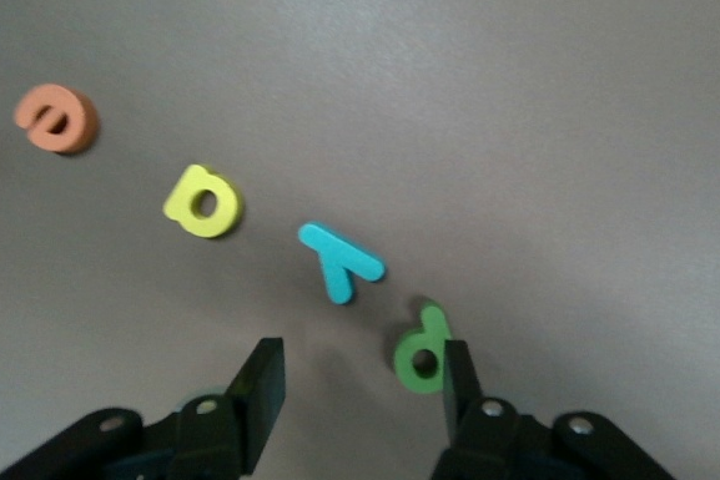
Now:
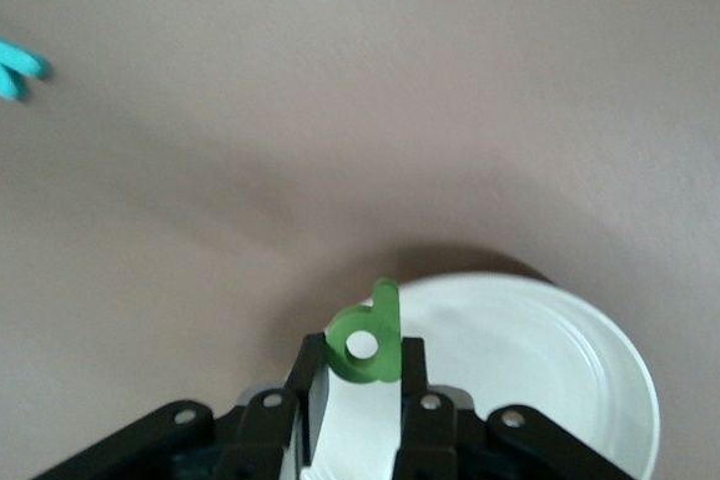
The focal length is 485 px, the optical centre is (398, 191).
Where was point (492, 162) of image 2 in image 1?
out of view
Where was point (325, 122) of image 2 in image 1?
[691, 357]
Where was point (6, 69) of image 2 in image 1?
[344, 271]
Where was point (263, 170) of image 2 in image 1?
[609, 405]
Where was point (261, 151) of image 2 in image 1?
[610, 383]
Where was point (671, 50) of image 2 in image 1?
out of view
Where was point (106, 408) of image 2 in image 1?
out of view
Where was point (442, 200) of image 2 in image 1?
out of view
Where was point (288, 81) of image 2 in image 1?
[656, 306]
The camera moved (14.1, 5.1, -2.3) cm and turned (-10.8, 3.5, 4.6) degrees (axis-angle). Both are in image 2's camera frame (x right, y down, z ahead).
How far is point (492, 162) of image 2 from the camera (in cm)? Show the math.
In image 1: out of view, so can't triangulate
Depth by eye: about 23.3 cm
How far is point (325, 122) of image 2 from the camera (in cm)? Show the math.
In image 1: (691, 357)
Lens distortion: small
Corrected for the turn = (691, 357) rotated by (10.8, -3.5, -4.6) degrees = (649, 236)
Shift in x = 649 - 325 = 324 px
Pixels from centre = 649 - 398 = 251 px
Depth = (focal length * move right - pixels from centre * move ahead) / shift = (485 * 14.1 - 251 * (-2.3)) / 324 = (6838.5 - (-577.3)) / 324 = 7415.8 / 324 = 22.9 cm
